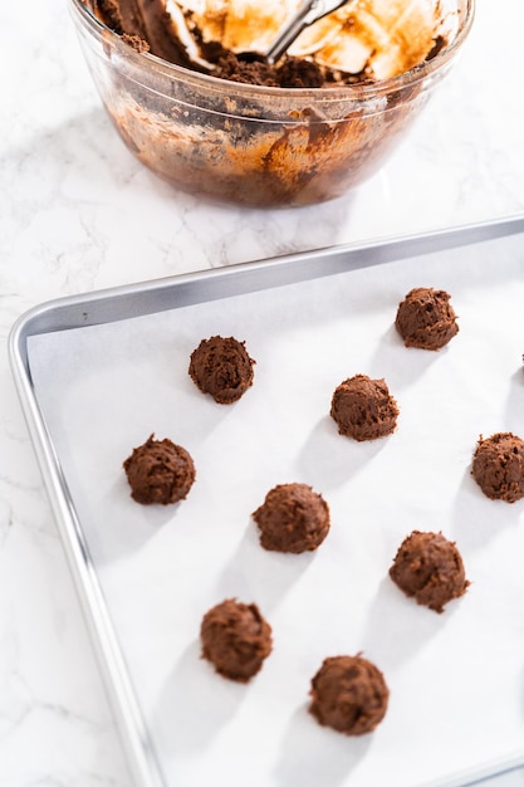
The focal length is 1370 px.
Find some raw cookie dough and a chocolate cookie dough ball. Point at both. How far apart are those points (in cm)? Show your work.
Raw cookie dough: at (235, 639), depth ≈ 65.6 cm
Chocolate cookie dough ball: at (429, 570), depth ≈ 69.2 cm
Gap in the image plane ≈ 10.1 cm
Depth gap = 69.2 - 65.6 = 3.6 cm
Straight-line distance = √(gap in the image plane² + depth gap²) = √(10.1² + 3.6²) = 10.7 cm
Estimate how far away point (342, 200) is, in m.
0.886
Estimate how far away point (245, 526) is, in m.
0.715
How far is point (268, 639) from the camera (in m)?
0.668
